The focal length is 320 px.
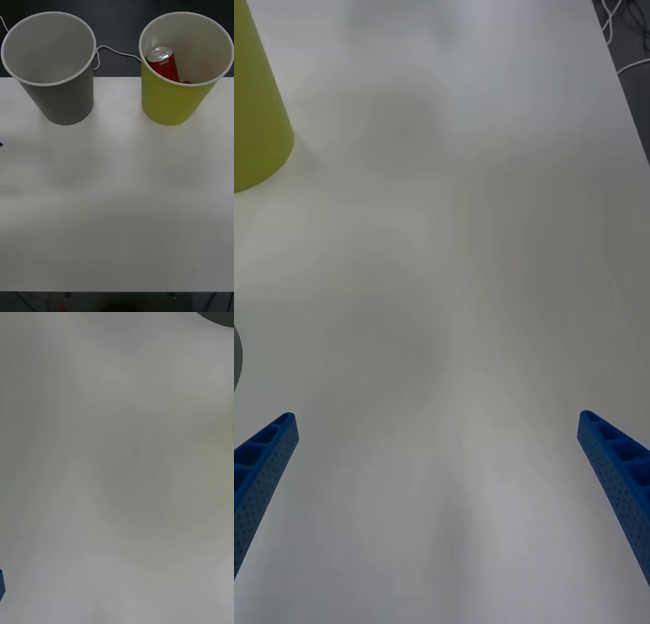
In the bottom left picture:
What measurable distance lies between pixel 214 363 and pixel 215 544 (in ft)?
0.960

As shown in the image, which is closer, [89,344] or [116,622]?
[116,622]

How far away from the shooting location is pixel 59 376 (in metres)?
0.441

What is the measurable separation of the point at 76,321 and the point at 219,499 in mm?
342

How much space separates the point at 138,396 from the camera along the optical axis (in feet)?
1.478

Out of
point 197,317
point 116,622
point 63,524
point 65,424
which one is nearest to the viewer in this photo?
point 116,622

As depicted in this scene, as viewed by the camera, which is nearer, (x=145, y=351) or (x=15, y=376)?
(x=15, y=376)

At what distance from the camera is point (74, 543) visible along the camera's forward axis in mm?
338

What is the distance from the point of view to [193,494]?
389 millimetres

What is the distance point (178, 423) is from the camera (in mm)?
437

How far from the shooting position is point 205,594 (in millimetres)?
333

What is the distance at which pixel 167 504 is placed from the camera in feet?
1.239

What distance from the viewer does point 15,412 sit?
0.400m

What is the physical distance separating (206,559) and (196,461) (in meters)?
0.126

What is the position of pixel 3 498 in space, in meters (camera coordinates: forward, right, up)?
(0.346, -0.124, -0.033)

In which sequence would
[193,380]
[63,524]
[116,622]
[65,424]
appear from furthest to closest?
[193,380]
[65,424]
[63,524]
[116,622]

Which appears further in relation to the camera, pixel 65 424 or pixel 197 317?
pixel 197 317

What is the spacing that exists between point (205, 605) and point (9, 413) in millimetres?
320

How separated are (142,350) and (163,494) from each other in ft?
0.797

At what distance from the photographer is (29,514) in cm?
34.4

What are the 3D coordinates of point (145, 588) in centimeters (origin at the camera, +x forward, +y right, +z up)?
(32.8, 3.1, -12.7)

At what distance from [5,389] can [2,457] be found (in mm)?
100

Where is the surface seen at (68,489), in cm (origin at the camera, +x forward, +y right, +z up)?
(36.7, -5.6, -2.5)
